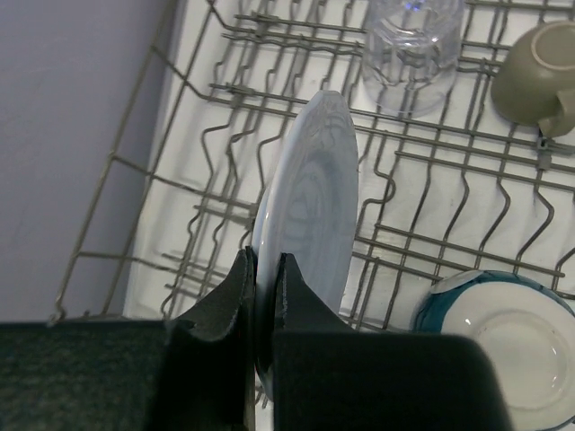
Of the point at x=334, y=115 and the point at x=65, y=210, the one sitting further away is the point at x=65, y=210.
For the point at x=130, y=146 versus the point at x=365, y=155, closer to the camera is the point at x=365, y=155.
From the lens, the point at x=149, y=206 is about 38.3 centimeters away.
